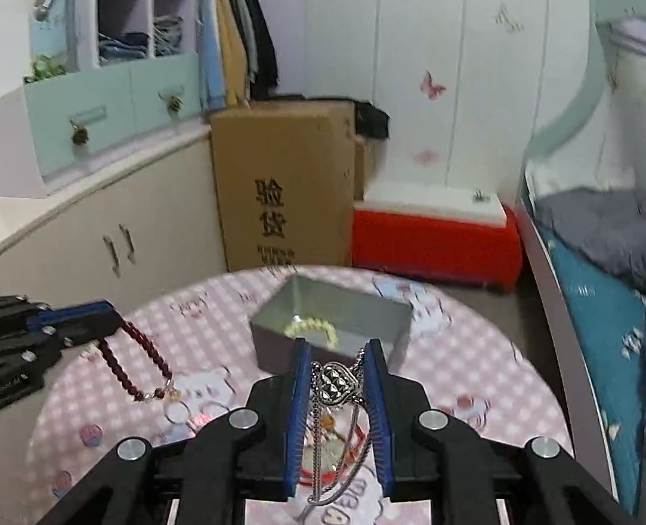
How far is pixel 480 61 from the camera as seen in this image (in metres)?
1.391

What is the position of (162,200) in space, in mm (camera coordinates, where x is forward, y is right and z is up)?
(1050, -495, 188)

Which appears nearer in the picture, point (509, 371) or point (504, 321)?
point (509, 371)

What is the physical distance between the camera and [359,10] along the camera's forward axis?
55.86 inches

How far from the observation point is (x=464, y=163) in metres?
1.669

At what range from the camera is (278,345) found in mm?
347

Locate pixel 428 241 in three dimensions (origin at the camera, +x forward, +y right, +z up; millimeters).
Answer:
(1543, 454, 91)

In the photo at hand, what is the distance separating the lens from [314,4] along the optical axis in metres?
1.448

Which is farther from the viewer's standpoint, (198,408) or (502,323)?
(502,323)

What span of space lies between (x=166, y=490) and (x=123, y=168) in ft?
3.325

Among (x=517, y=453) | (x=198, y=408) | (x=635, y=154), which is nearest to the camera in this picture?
(x=517, y=453)

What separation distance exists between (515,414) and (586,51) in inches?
68.98

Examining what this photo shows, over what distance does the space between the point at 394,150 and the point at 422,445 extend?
1.803m

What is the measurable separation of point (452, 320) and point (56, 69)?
46.65 inches

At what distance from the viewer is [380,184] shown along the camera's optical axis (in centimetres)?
176.9

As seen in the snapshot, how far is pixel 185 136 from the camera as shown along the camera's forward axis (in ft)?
3.796

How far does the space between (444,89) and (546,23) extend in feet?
2.044

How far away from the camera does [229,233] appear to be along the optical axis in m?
1.384

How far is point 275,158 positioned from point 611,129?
1.595m

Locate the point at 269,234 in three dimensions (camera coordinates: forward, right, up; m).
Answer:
(1.331, -0.193, 0.100)

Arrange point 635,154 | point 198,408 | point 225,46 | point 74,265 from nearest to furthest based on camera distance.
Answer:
point 198,408
point 74,265
point 225,46
point 635,154

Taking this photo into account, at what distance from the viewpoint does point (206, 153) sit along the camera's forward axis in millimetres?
1224

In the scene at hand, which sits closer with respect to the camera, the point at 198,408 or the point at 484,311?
the point at 198,408
